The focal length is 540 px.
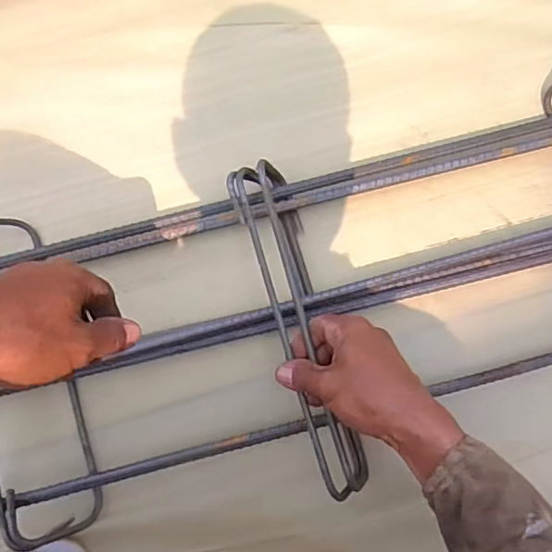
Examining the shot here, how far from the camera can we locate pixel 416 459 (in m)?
0.37

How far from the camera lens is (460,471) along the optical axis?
1.129 ft

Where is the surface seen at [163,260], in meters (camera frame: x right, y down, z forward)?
(-0.114, -0.016, 0.553)

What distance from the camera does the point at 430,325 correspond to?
1.746ft

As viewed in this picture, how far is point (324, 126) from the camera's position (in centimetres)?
57.0

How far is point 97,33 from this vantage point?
1.893 feet

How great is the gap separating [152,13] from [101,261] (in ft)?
0.91

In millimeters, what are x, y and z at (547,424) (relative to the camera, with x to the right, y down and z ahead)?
(256, 140, 513)

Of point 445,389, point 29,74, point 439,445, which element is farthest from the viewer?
point 29,74

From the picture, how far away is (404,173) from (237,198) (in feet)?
0.56

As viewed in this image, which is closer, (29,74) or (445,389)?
(445,389)

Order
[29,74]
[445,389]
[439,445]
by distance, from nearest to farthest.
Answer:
[439,445] → [445,389] → [29,74]

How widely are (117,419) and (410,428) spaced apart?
0.29 metres

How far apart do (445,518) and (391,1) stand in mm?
506

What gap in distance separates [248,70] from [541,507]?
1.570 feet

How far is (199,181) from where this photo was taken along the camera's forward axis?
0.56 meters

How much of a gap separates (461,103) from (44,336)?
0.47 metres

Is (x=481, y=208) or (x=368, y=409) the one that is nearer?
(x=368, y=409)

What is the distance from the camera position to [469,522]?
1.121ft

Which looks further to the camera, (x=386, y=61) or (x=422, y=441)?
(x=386, y=61)

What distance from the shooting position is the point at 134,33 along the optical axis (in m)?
0.58

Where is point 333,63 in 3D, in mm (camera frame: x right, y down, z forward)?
(61, -226, 577)

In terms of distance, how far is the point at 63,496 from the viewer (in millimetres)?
492
